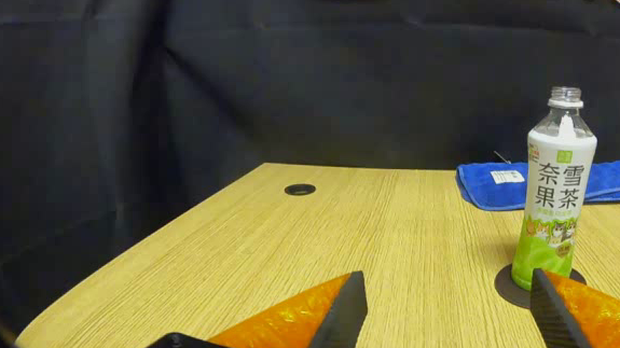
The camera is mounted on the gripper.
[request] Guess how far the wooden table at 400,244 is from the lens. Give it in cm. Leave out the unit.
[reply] 40.9
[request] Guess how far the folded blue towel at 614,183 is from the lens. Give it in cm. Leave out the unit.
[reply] 38.8
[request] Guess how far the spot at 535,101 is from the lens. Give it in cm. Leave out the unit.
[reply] 51.7
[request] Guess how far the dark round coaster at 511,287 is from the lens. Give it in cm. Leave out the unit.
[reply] 28.4
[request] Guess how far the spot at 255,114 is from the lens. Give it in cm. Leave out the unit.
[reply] 75.8
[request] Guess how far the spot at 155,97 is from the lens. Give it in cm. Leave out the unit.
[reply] 81.0
